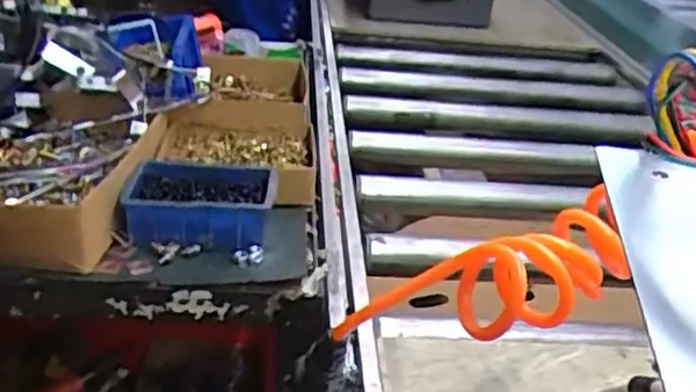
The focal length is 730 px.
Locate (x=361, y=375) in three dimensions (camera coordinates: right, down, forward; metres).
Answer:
(0.011, 0.148, 0.601)

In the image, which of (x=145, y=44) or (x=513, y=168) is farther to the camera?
(x=513, y=168)

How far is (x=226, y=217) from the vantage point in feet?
2.204

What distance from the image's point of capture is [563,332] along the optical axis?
0.688 m

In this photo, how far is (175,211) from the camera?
2.180 ft

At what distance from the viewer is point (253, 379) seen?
102.0 centimetres

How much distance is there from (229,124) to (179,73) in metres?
0.078

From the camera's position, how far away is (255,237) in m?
0.686

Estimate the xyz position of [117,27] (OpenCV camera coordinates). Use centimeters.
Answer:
(-25.9, -19.0, 81.5)

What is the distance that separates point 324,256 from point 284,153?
0.500 ft

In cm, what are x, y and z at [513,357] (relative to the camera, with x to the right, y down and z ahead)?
(14.3, 14.0, 63.0)

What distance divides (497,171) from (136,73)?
53.1cm

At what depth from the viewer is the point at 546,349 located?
0.642 metres

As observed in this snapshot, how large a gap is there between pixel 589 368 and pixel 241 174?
14.83 inches

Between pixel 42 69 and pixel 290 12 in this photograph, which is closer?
pixel 42 69

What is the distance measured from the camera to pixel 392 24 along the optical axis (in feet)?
4.712

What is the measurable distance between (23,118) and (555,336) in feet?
1.877

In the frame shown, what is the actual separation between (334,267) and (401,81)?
1.981ft

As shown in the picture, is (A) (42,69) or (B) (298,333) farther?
(A) (42,69)

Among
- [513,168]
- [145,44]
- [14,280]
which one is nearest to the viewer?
[14,280]

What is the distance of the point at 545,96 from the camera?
4.276 feet

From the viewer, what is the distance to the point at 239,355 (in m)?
1.026

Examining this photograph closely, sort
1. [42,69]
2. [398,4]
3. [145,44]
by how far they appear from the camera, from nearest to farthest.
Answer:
[42,69], [145,44], [398,4]
